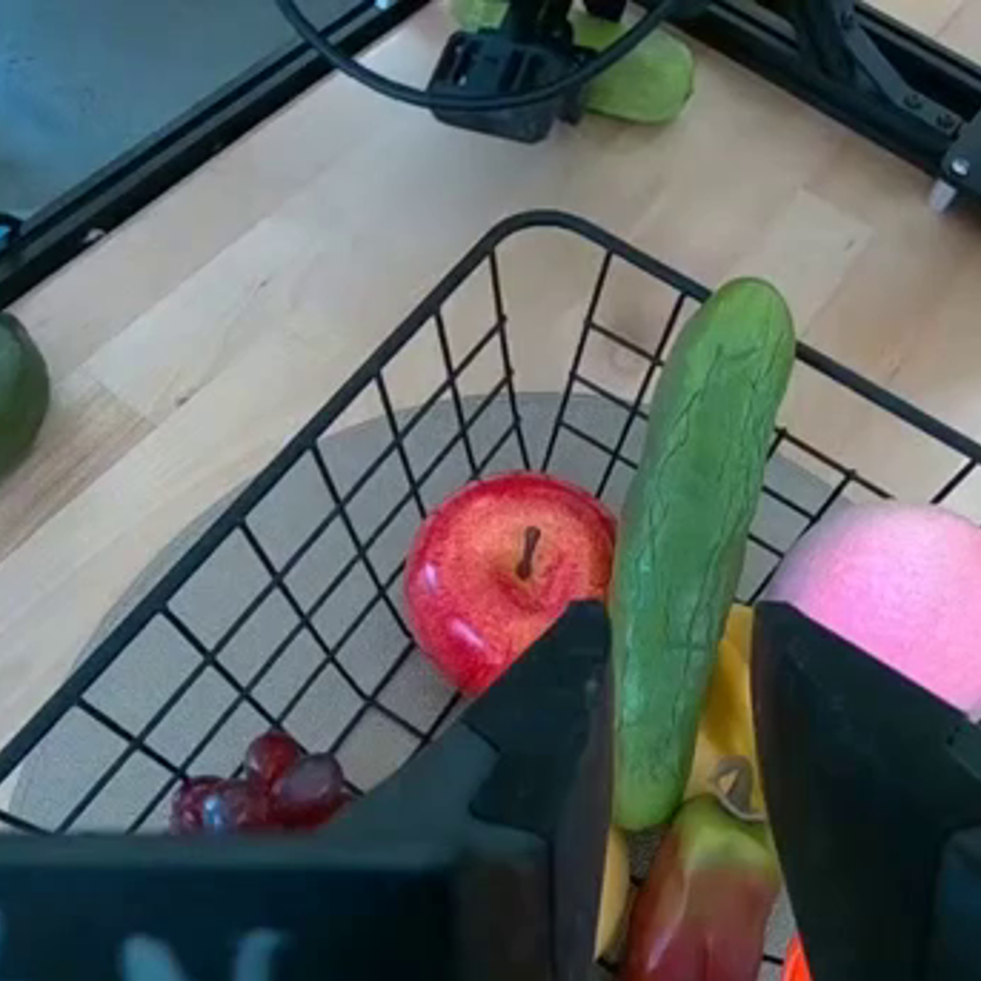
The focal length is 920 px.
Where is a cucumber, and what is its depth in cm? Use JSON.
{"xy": [725, 381], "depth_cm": 26.1}
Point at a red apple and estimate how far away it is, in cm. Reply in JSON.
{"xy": [513, 544], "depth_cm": 29.8}
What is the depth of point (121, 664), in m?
0.338
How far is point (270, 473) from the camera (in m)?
0.243
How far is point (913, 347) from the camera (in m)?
0.454
